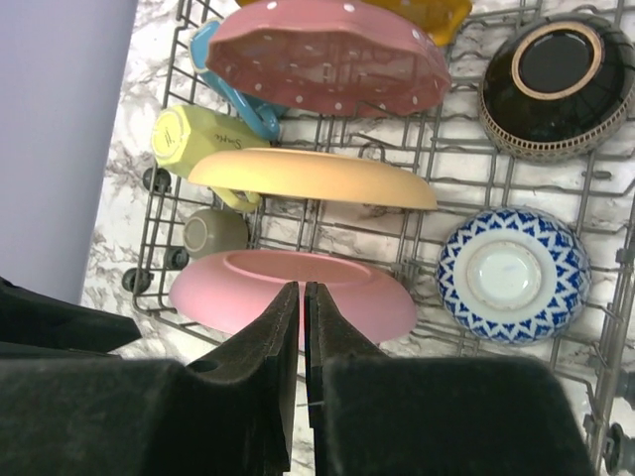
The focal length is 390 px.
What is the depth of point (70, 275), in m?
0.69
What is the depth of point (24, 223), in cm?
61.2
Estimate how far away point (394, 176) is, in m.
0.25
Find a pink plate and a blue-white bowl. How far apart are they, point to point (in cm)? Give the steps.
Pink plate: at (320, 57), depth ~ 30.4 cm
Blue-white bowl: at (514, 268), depth ~ 27.3 cm
Offset across the image ~ 21.3 cm
Depth offset = 30.4 - 27.3 = 3.1 cm
Total distance = sqrt(offset across the image**2 + depth offset**2) = sqrt(21.3**2 + 3.1**2) = 21.5 cm
